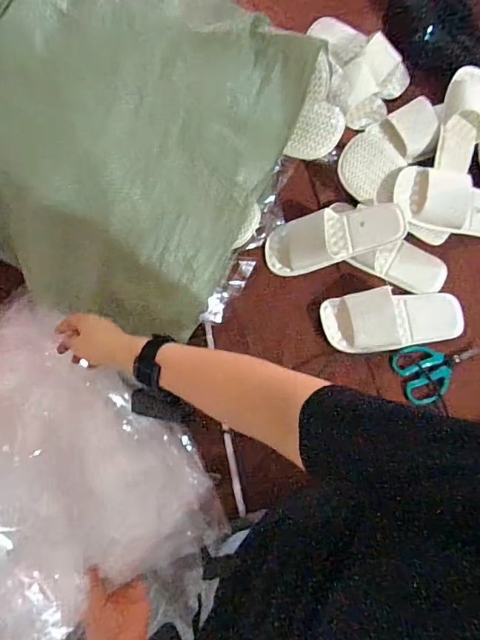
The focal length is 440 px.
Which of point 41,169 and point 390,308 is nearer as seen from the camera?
point 41,169

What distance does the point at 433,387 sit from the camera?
0.696m

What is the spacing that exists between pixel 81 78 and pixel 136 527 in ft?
1.897

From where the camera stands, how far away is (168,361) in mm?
453

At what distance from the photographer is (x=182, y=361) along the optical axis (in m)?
0.448

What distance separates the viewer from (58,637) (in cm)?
54.1

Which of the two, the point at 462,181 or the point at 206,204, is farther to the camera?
the point at 462,181

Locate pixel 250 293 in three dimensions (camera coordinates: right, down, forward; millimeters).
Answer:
(18, -45, 750)

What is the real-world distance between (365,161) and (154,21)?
391 millimetres

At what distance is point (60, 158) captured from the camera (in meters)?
0.558

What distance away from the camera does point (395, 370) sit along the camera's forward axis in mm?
709

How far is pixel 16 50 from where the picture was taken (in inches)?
20.59

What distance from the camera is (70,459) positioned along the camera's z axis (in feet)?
1.985

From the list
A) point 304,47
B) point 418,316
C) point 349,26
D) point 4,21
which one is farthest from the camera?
point 349,26

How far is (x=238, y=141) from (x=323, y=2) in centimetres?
58.2

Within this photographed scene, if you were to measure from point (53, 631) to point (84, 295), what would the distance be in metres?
0.427

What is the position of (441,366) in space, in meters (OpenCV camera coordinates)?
(0.321, 0.074, 0.699)

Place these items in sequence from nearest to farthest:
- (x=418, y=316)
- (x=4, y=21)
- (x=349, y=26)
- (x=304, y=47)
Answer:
(x=4, y=21)
(x=304, y=47)
(x=418, y=316)
(x=349, y=26)

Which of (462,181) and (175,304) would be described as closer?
(175,304)

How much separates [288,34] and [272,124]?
0.460ft

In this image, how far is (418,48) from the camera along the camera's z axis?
91.0 cm

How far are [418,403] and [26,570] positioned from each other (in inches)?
23.89

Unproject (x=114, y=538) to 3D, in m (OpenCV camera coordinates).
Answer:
(-0.169, 0.293, 0.588)
